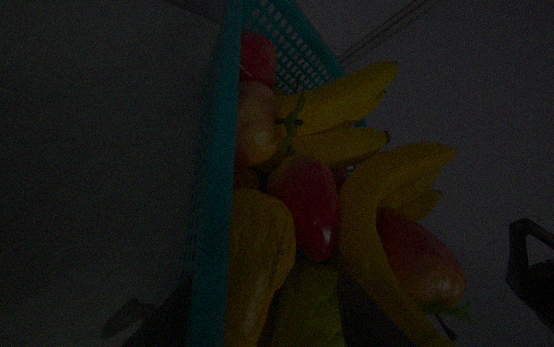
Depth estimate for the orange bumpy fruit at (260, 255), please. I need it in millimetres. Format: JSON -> {"result_mm": 101}
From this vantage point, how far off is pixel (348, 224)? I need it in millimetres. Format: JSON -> {"result_mm": 144}
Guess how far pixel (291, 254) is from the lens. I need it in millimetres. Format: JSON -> {"result_mm": 112}
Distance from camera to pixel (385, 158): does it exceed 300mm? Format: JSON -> {"result": false}
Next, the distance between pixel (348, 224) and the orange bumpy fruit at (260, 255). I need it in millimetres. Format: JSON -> {"result_mm": 76}
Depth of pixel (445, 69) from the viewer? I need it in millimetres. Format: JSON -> {"result_mm": 477}
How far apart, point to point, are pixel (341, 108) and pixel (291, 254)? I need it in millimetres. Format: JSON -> {"result_mm": 137}
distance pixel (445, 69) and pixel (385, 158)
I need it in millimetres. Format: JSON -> {"result_mm": 491}
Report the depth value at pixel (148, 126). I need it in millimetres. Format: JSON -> {"result_mm": 175}
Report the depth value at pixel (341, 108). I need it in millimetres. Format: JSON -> {"result_mm": 186}
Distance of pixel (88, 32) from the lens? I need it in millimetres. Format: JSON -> {"result_mm": 161}
